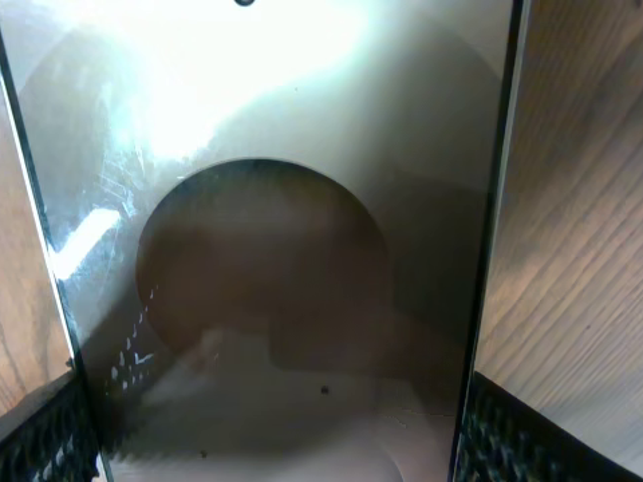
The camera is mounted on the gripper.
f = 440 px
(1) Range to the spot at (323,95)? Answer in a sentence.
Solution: The photo places the spot at (323,95) at a depth of 6.5 centimetres.
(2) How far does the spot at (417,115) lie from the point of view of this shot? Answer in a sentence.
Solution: The distance between the lens and the spot at (417,115) is 6.7 centimetres.
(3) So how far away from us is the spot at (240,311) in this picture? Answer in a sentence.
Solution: From where the picture was taken, the spot at (240,311) is about 7.4 centimetres away.
